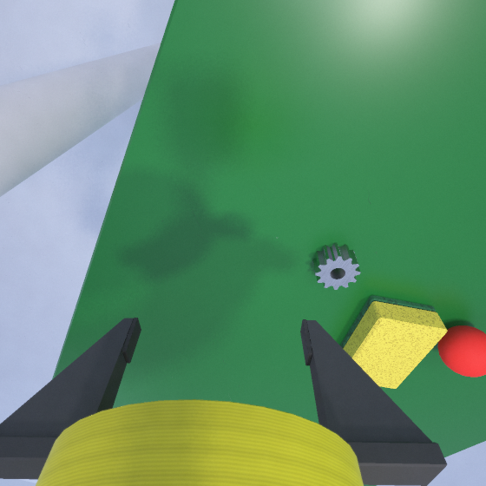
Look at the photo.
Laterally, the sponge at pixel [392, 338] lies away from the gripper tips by 13 cm to the right.
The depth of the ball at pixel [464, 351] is 26 cm.
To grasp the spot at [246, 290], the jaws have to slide right.
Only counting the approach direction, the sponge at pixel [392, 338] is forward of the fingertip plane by 8 cm.
